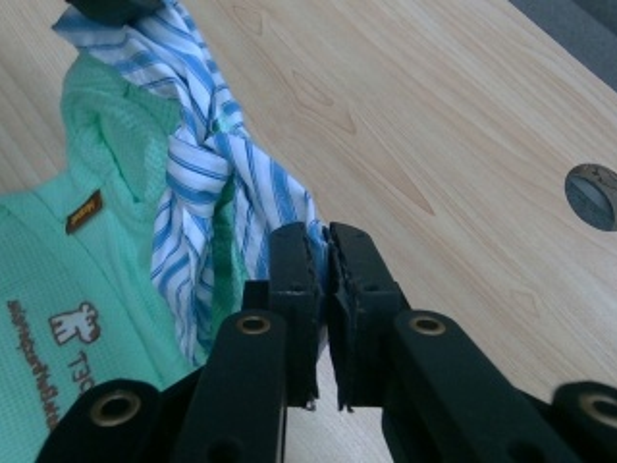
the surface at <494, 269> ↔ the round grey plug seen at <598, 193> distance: 0.10 m
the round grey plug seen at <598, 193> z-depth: 0.29 m
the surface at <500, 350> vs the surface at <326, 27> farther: The surface at <326, 27>
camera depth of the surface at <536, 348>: 0.24 m
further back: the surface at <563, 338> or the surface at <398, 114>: The surface at <398, 114>
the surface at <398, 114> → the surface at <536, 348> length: 0.16 m
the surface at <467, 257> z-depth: 0.25 m
